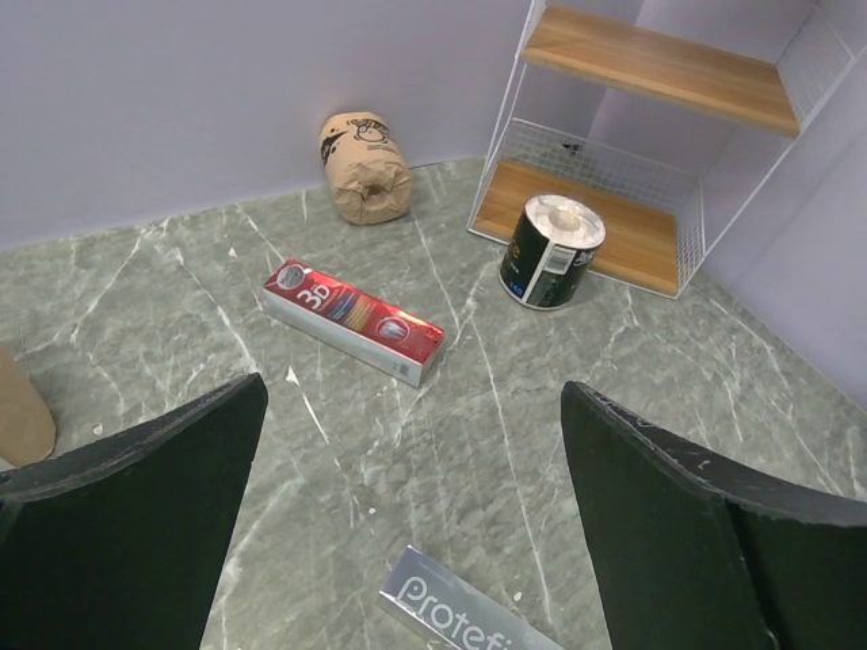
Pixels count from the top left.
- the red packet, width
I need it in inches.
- 2.6 in.
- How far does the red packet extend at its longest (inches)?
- 7.8 in.
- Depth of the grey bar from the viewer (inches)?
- 15.4 in.
